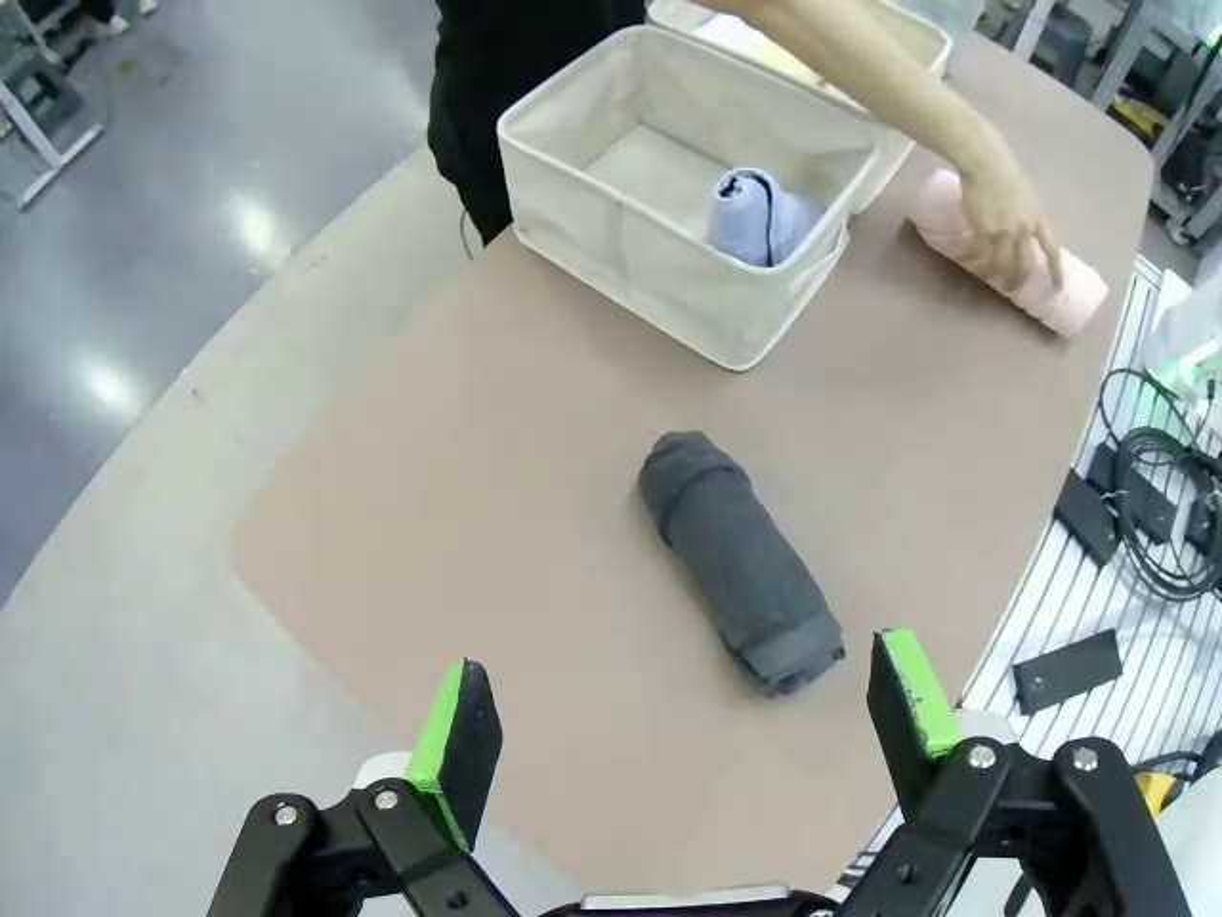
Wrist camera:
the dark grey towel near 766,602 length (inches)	8.3
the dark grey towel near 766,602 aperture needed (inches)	2.8
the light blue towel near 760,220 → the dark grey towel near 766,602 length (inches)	11.0
